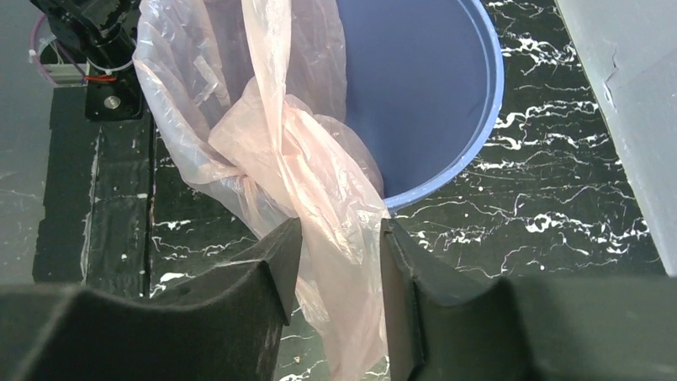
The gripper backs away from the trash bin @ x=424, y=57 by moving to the left.
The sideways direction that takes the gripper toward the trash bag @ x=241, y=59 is left.
